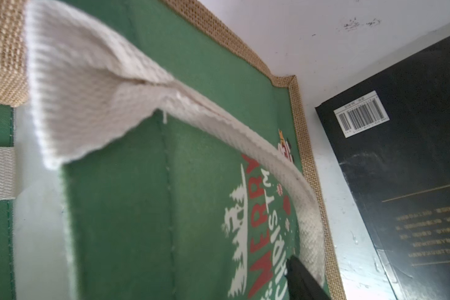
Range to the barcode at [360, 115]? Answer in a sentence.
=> The depth at the barcode at [360, 115] is 20cm.
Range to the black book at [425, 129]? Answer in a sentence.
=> The depth at the black book at [425, 129] is 18cm.
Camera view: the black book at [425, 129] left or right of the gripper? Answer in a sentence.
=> Horizontally, the black book at [425, 129] is offset from the gripper to the right.
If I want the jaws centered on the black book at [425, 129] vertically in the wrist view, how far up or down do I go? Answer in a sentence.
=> Viewed through the wrist-mounted camera, the black book at [425, 129] is displaced vertically from the gripper's boresight by 2cm up.
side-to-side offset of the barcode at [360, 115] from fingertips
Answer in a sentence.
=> Relative to the jaws, the side-to-side position of the barcode at [360, 115] is 13cm right.
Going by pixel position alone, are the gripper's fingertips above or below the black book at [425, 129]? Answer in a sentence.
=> The gripper's fingertips appear below the black book at [425, 129] in the picture.
